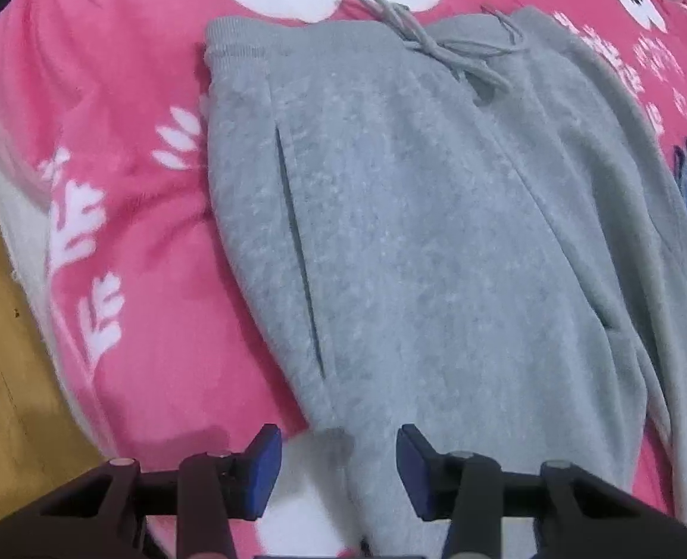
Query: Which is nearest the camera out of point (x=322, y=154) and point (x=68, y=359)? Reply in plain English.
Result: The nearer one is point (x=68, y=359).
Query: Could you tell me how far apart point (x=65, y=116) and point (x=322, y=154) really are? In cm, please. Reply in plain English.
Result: Looks like 14.4 cm.
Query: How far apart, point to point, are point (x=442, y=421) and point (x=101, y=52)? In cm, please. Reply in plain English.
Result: Best guess: 29.2 cm.
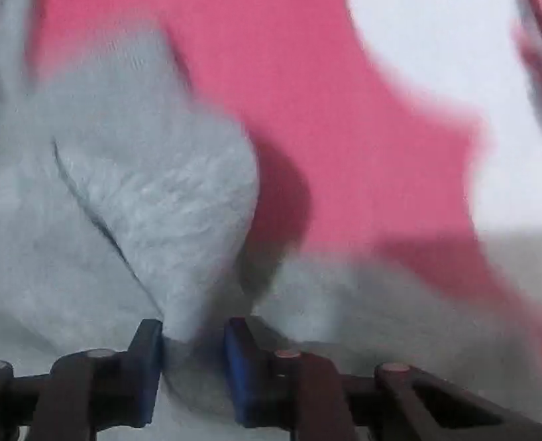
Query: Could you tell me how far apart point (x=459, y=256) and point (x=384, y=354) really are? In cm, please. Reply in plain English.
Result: Looks like 4.1 cm.
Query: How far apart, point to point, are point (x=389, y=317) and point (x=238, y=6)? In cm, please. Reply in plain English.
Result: Best guess: 12.3 cm.
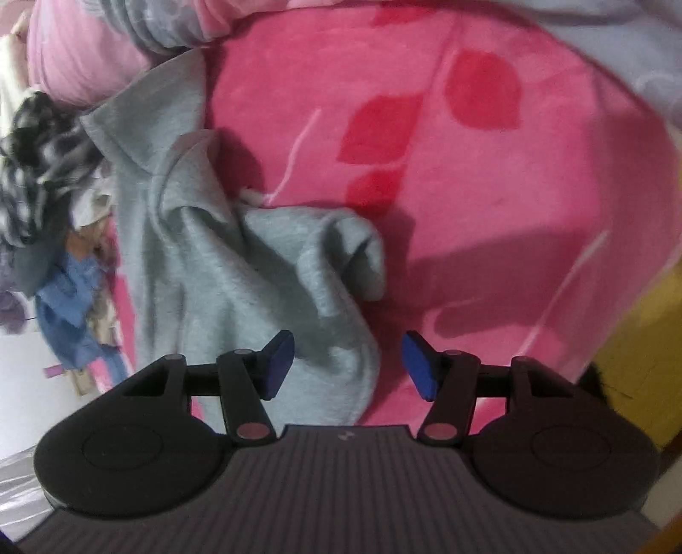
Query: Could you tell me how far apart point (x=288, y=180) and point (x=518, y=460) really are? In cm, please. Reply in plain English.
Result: Looks like 22.9 cm.
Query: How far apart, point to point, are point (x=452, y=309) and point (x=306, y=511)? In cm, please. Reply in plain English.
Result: Best guess: 17.3 cm.
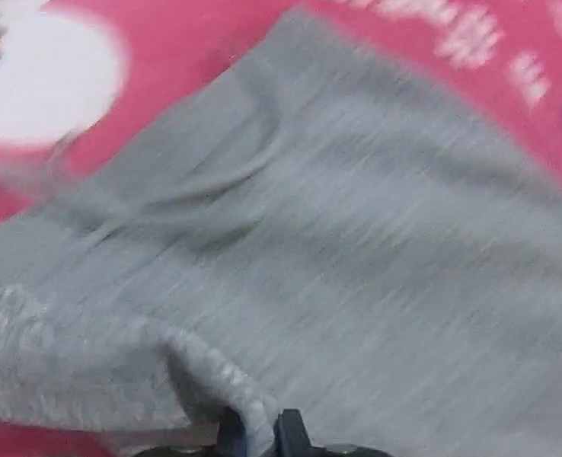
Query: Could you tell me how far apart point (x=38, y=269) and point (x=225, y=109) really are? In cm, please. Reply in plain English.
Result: Looks like 12.0 cm.
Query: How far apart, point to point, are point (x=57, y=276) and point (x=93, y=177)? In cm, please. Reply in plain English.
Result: Best guess: 5.1 cm.
